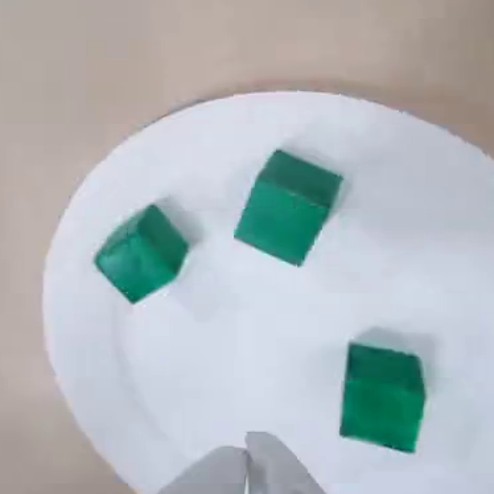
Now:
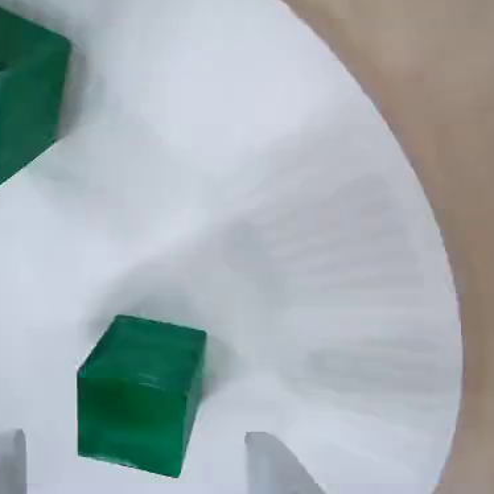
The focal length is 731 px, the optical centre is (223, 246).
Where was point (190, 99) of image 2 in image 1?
[456, 193]
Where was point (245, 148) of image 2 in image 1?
[489, 226]
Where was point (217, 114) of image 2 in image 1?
[472, 203]
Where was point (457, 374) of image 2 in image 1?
out of view
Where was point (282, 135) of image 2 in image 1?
out of view
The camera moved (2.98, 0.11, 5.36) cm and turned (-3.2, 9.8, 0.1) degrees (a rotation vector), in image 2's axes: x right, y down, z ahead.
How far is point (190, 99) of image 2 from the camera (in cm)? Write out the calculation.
Match in image 1: (456, 193)
Lens distortion: too large to triangulate
Estimated depth ≈ 10.6 cm
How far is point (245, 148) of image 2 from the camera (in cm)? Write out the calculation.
Match in image 1: (489, 226)
Lens distortion: too large to triangulate
Estimated depth ≈ 10.8 cm
